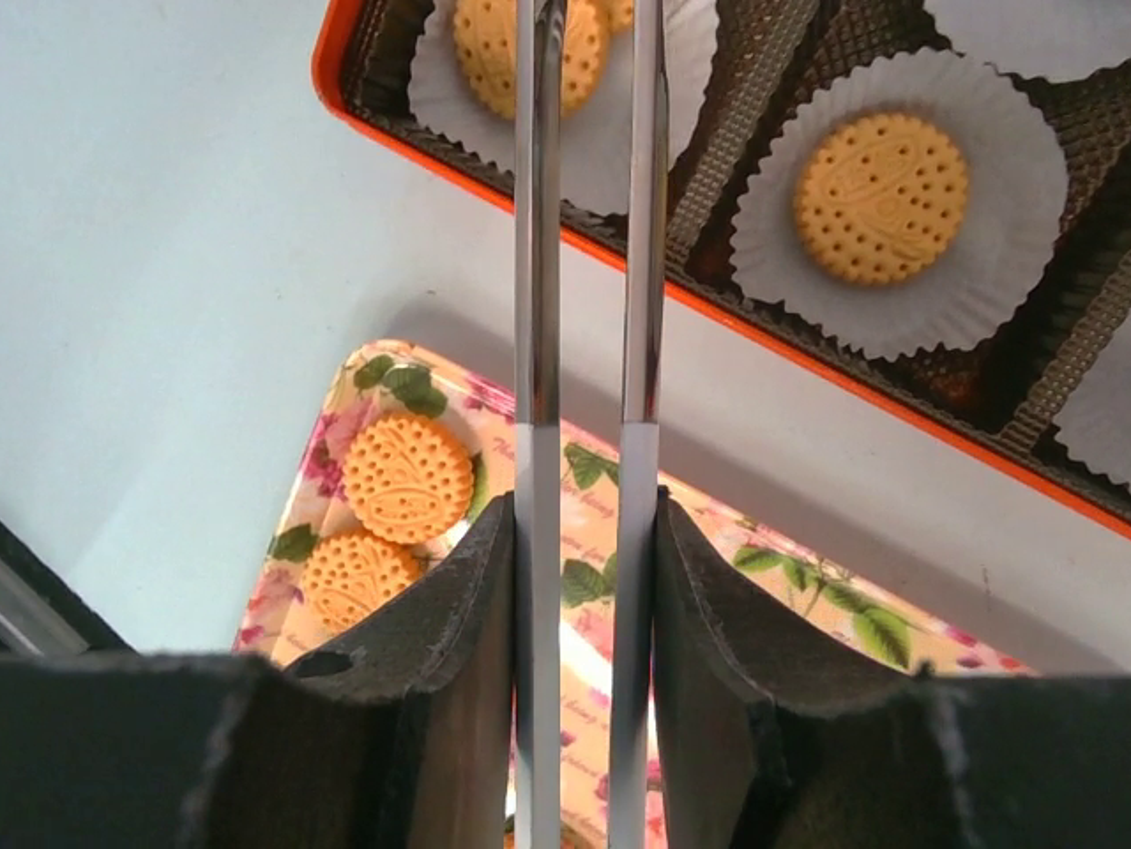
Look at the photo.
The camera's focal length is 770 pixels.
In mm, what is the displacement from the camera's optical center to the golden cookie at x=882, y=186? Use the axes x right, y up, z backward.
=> (82, 68, -217)
